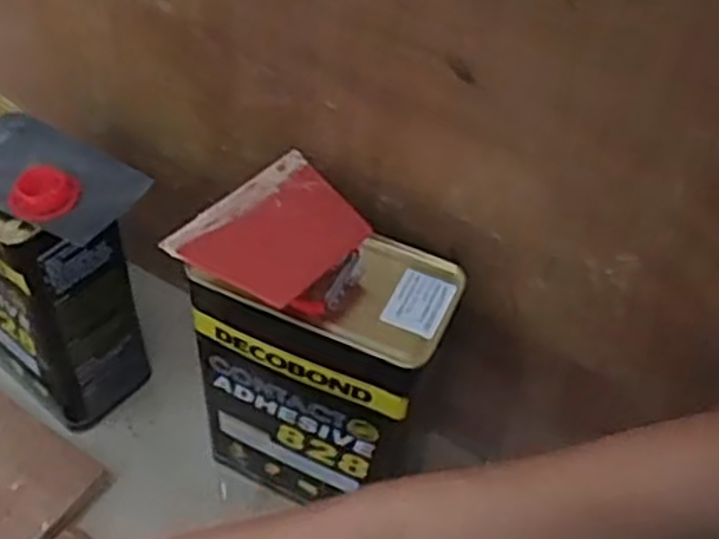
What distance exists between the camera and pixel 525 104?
0.47 m

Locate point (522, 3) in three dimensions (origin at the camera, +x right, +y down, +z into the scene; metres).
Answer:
(0.081, -0.133, 0.424)

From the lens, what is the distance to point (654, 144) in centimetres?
43.8

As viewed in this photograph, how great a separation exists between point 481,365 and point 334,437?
4.97 inches

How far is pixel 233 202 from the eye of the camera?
0.54 meters

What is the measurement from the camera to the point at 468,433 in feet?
2.35

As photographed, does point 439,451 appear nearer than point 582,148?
No

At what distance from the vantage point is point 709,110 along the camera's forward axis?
15.87 inches

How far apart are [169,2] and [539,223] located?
0.944 ft

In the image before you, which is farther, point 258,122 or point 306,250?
point 258,122

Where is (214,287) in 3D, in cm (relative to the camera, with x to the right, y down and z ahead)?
(-9.0, 1.1, 53.2)

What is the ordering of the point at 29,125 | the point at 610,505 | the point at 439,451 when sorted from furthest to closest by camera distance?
the point at 439,451 → the point at 29,125 → the point at 610,505

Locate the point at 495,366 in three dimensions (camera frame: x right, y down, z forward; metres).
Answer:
(0.100, 0.071, 0.636)

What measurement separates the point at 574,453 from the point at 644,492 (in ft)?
0.11

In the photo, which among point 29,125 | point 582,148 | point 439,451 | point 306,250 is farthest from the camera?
point 439,451

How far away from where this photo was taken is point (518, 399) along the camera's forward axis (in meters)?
0.65

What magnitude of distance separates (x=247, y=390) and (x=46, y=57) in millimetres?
319

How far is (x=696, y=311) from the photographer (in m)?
0.49

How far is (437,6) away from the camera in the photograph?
17.83 inches

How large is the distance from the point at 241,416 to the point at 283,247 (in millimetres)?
171

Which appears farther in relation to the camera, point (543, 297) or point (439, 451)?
point (439, 451)

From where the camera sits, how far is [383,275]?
57.1cm

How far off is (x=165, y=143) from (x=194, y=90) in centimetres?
7.1
